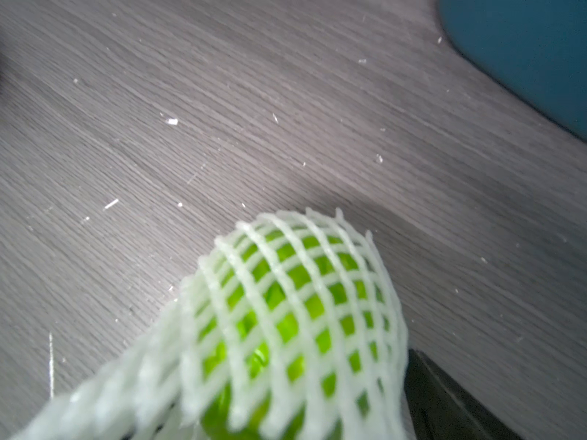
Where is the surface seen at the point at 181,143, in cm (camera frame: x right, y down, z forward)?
(-6.5, -4.1, 14.4)

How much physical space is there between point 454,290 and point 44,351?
0.221 m

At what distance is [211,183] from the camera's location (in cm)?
13.9

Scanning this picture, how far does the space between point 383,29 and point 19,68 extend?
233 mm

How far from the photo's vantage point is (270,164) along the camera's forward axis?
5.35 inches

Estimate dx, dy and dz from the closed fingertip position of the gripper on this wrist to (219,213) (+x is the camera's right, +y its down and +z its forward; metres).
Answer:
(-0.043, -0.055, 0.042)

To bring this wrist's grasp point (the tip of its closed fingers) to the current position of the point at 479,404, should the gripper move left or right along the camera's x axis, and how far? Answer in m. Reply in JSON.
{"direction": "right", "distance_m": 0.048}

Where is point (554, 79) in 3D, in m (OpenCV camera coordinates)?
(0.108, -0.054, 0.100)

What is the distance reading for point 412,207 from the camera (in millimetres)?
123

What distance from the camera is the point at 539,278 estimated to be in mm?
112

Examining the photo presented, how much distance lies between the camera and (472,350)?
11.2 cm

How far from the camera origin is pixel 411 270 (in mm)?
120

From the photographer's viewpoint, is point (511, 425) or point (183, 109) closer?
point (511, 425)

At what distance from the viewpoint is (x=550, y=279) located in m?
0.112

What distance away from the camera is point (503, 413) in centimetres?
10.8

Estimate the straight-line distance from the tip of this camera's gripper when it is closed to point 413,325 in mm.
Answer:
60

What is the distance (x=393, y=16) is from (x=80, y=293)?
0.228 m

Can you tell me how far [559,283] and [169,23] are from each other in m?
0.249

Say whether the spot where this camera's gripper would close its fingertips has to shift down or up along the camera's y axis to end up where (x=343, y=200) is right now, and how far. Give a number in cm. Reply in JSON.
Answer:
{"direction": "up", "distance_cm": 6.1}

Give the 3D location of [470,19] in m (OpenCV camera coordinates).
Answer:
(0.078, -0.083, 0.108)

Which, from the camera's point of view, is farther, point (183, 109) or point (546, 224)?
point (183, 109)

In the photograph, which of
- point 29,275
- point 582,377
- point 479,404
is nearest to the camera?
point 479,404

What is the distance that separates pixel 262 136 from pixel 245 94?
26mm

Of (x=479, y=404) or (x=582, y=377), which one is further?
(x=582, y=377)

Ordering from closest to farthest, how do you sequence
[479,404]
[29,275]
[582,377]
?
[479,404] → [582,377] → [29,275]

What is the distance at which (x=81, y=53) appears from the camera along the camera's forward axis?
0.161m

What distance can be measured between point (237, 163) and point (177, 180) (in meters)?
0.036
